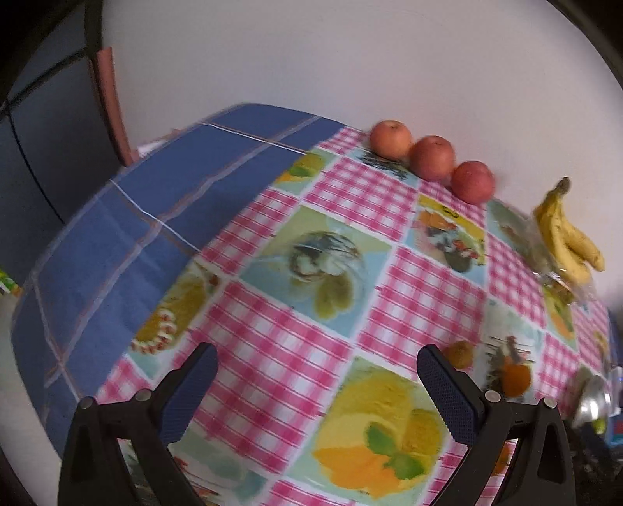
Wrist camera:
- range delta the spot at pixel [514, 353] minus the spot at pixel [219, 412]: 4.1 cm.
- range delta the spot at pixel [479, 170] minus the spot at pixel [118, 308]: 10.1 cm.
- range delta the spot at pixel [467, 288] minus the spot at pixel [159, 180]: -5.3 cm.
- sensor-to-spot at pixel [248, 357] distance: 17.6 cm.
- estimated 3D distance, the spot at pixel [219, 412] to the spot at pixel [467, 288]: 26.9 cm.
